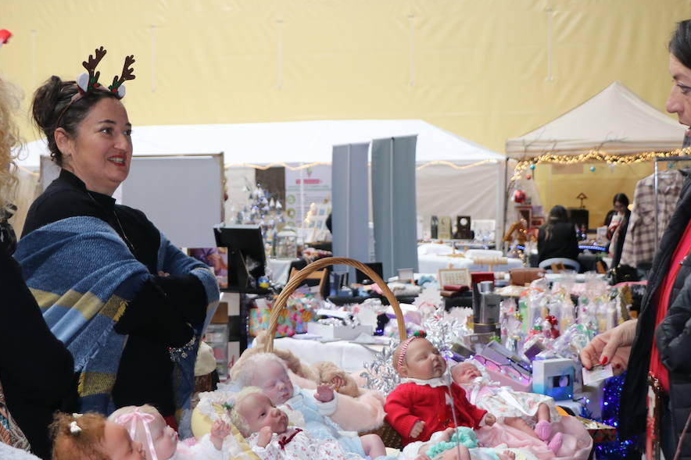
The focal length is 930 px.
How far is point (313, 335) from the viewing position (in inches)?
164

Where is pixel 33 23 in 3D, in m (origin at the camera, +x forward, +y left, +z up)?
(15.05, 5.07, 3.36)

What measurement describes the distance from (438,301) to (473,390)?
4.91 ft

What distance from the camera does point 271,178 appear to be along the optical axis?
8016 mm

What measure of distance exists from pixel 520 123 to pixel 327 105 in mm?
2930

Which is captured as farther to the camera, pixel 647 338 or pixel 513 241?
pixel 513 241

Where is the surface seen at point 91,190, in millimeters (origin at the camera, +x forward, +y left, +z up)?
(2341, 642, 101)

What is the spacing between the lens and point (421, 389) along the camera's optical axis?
286 cm

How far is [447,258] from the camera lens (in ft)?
26.6

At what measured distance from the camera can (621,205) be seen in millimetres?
10425

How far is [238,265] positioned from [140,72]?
1144cm

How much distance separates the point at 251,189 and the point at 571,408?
5.44 meters

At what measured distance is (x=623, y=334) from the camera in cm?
216

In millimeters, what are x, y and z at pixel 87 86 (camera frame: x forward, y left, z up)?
(2350, 655, 364)

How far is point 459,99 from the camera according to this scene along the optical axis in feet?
45.6

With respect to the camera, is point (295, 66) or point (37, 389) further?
point (295, 66)

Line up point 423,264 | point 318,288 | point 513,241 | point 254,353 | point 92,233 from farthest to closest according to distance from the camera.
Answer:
point 513,241 > point 423,264 > point 318,288 > point 254,353 > point 92,233

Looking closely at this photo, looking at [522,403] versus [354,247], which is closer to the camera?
[522,403]

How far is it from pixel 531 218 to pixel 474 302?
616 centimetres

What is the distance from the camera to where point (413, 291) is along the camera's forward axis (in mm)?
5519

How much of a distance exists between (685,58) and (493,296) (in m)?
2.39

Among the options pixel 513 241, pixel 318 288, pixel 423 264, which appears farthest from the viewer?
pixel 513 241

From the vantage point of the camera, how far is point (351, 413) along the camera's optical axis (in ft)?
8.80
